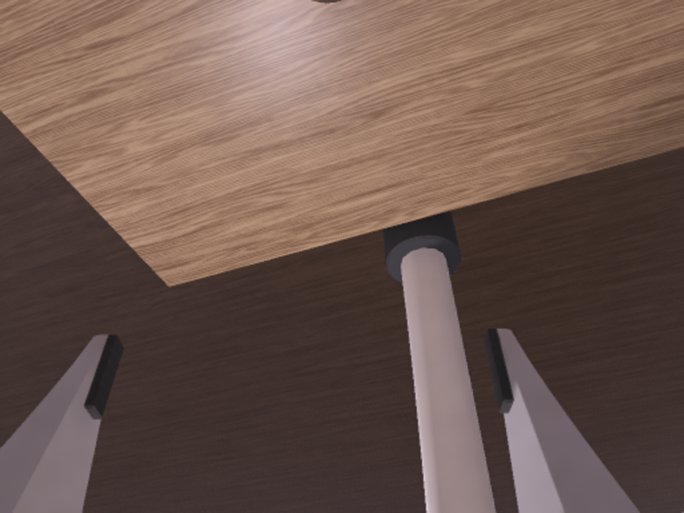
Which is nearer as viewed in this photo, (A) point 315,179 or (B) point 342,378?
(A) point 315,179

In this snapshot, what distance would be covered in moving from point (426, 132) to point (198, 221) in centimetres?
27.3

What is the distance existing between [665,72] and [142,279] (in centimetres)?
170.6

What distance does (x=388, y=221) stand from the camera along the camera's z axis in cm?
63.5

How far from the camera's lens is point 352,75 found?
50.0cm

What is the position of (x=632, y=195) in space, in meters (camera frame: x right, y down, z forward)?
(0.865, -0.181, 1.647)

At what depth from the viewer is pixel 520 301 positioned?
2017mm

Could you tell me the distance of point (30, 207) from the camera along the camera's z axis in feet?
5.350

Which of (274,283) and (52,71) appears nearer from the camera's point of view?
(52,71)

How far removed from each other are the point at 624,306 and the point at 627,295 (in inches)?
2.59

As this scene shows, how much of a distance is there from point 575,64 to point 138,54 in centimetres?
38.6

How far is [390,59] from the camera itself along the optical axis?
489 mm

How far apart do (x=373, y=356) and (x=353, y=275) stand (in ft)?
1.694

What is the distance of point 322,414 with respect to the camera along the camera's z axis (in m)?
2.641

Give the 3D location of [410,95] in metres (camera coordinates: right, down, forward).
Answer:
(0.064, -0.150, 0.516)

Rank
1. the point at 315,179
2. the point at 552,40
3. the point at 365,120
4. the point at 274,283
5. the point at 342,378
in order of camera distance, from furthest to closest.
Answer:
1. the point at 342,378
2. the point at 274,283
3. the point at 315,179
4. the point at 365,120
5. the point at 552,40

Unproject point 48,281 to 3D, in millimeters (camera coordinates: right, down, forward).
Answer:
(-994, 84, 1877)

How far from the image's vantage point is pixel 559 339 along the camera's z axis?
2.210 meters

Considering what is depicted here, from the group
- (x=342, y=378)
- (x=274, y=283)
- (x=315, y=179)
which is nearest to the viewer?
(x=315, y=179)

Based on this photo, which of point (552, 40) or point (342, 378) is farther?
point (342, 378)

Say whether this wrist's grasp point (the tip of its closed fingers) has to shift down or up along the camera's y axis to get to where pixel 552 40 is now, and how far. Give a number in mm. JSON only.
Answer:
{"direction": "up", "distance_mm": 205}

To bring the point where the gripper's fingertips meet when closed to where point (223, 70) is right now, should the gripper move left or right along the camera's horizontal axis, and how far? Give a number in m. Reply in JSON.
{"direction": "left", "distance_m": 0.097}

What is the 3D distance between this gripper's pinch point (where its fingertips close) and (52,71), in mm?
478

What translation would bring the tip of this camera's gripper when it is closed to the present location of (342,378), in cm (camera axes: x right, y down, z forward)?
(1.2, 51.1, 227.3)

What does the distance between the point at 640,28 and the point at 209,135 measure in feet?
1.311

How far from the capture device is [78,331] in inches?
82.61

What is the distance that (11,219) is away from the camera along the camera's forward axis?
5.461 feet
